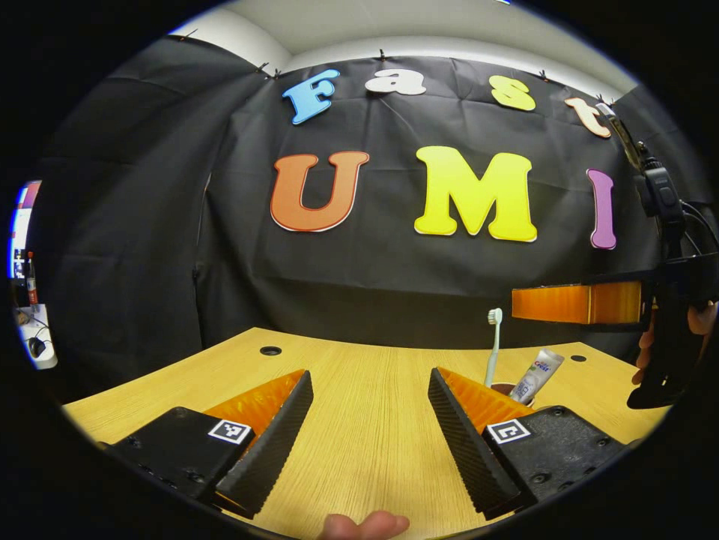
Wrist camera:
Point [403, 274] — depth?
1. 1.17 metres 2. 0.32 metres 3. 0.61 metres 4. 2.26 metres
3
Can you tell how far point [475, 309] is from the camera?
1. 0.27 metres 2. 2.73 metres 3. 0.58 metres 4. 1.26 metres
3
distance from camera to point [341, 173]?
1. 0.38 metres 2. 1.25 metres 3. 0.69 metres
3
How much distance separates the camera from point [442, 451]?
1. 0.19 metres 2. 0.34 metres
1
Taking depth into account, what's the distance between point [454, 160] and point [323, 151]?
1. 0.69 metres 2. 0.42 metres
2
